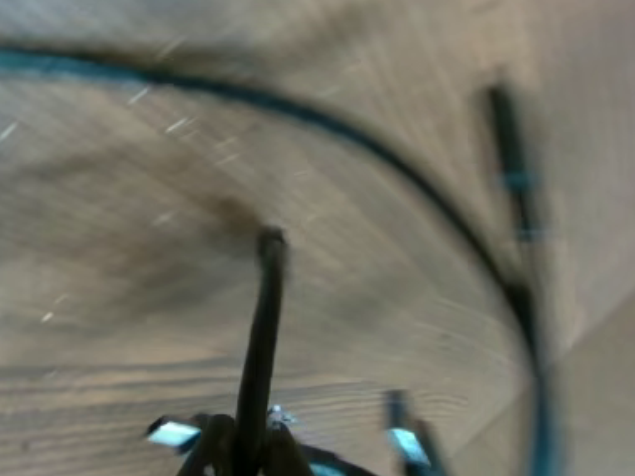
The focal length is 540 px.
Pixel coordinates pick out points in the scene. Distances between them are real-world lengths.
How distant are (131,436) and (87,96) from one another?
15.5 cm

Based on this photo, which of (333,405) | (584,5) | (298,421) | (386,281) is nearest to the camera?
(584,5)

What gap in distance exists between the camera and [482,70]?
0.20 meters

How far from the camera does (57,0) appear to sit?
0.308 ft

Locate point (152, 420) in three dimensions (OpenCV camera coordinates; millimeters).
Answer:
(-68, 75, 216)

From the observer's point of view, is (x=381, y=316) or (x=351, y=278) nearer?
(x=351, y=278)

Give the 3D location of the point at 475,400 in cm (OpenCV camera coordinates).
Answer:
(18.7, 19.4, 66.8)

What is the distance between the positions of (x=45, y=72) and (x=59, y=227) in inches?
1.57

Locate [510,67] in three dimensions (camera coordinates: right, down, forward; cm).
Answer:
(7.0, -6.3, 20.9)

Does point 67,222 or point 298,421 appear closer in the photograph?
point 67,222

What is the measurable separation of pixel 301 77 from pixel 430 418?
50.7 centimetres

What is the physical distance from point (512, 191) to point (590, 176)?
0.316 feet

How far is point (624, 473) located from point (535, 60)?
0.81 meters

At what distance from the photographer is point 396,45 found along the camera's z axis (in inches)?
6.35

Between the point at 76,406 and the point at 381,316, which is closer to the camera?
the point at 76,406

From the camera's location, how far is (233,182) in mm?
155

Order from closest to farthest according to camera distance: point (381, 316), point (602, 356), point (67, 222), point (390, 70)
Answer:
1. point (67, 222)
2. point (390, 70)
3. point (381, 316)
4. point (602, 356)

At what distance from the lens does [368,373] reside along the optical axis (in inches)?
13.67

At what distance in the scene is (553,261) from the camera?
0.45 metres

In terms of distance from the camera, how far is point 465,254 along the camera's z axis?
0.31m

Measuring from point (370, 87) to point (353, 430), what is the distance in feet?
1.05

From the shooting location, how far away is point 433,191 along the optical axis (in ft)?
0.78

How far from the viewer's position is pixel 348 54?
0.495 ft
